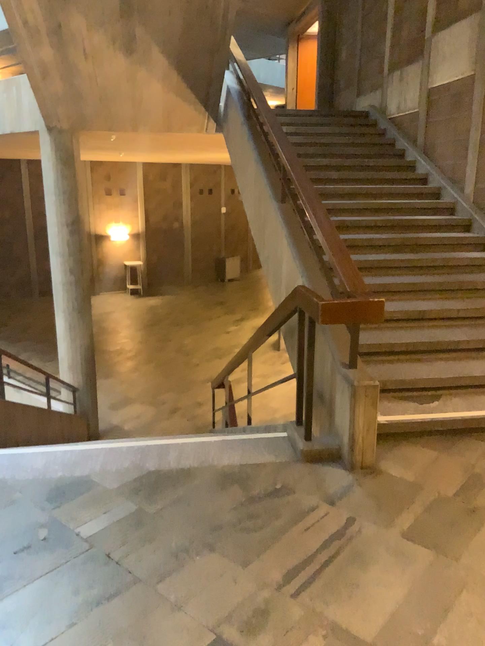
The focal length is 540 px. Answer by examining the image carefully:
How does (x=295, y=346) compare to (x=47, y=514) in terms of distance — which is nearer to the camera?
(x=47, y=514)

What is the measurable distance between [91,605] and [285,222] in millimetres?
3043

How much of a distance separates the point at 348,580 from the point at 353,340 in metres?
1.42

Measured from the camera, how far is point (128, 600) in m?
1.98

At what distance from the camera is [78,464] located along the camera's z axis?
2.92 m

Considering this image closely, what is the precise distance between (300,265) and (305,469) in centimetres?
162

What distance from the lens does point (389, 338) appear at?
12.6 ft

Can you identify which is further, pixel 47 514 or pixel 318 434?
pixel 318 434

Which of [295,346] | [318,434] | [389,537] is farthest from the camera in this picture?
[295,346]

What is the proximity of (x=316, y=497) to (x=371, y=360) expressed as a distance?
4.51 ft

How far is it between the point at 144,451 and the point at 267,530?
37.1 inches

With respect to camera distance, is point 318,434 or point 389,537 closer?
point 389,537

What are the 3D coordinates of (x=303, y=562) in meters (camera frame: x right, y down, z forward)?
(0.25, 1.00, 2.18)

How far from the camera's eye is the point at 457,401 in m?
3.41

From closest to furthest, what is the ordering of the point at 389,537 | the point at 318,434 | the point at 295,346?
the point at 389,537, the point at 318,434, the point at 295,346

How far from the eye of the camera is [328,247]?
3.29m

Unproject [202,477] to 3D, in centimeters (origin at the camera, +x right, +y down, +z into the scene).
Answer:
(-20, 84, 280)

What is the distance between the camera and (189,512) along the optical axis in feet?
8.23

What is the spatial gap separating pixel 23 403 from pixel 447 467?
3.41 metres

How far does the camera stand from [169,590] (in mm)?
2029

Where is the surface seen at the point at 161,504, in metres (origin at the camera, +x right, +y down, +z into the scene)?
(-0.38, 0.90, 2.56)

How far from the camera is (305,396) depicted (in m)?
3.22

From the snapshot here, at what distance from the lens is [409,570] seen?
7.02 feet
